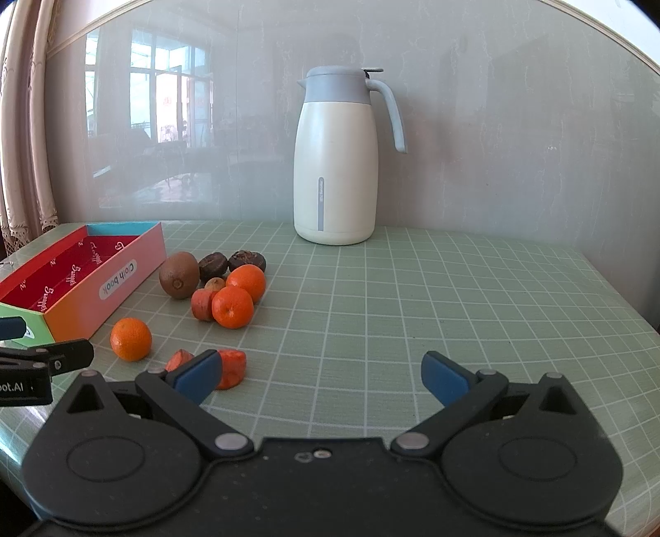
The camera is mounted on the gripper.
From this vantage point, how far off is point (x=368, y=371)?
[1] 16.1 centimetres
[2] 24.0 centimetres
2
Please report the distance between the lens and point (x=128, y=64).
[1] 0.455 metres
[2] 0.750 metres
1
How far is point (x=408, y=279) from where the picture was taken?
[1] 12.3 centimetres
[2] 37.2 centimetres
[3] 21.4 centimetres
2
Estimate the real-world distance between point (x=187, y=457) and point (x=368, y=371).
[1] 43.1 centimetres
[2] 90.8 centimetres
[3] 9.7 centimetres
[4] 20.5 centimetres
4
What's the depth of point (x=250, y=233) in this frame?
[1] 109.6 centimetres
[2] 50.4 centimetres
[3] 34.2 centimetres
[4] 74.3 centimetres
2
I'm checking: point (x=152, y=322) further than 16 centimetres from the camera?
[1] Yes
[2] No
1
